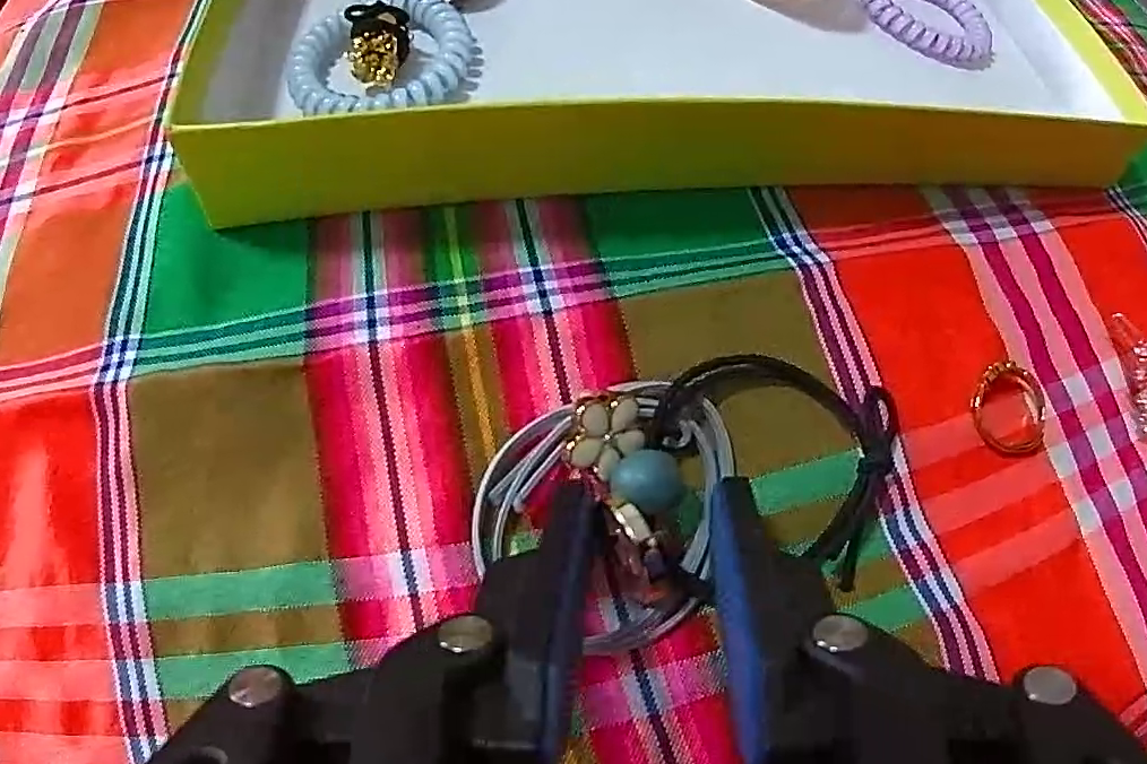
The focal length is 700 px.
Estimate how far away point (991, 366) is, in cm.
15.7
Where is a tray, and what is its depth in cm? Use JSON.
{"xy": [630, 71], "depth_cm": 18.8}
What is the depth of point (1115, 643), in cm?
12.4
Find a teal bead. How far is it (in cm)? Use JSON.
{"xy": [648, 479], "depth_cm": 11.9}
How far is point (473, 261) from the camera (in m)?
0.153
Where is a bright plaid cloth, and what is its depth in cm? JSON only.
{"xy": [146, 453], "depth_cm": 11.6}
